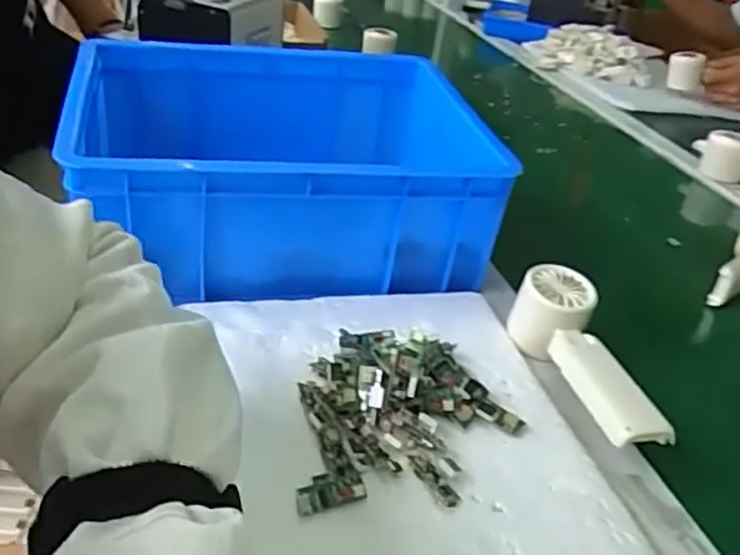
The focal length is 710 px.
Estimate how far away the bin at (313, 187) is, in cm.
64.0
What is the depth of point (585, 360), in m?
0.478
